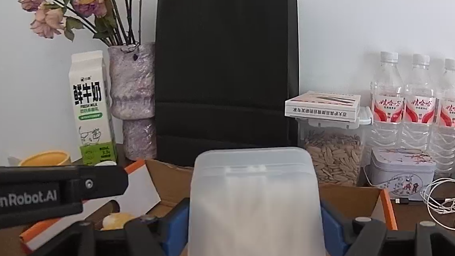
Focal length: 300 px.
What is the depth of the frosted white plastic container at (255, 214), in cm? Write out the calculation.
Physical span: about 5.6 cm
Opposite edges: (189, 220), (321, 219)
Span in pixels = sqrt((321 - 189)^2 + (220 - 219)^2) = 132 px
Depth = focal length * physical span / span in pixels = 300 * 5.6 / 132 = 12.7 cm
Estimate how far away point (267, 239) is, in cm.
11.5
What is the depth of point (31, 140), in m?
0.857
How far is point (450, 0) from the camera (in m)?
0.424
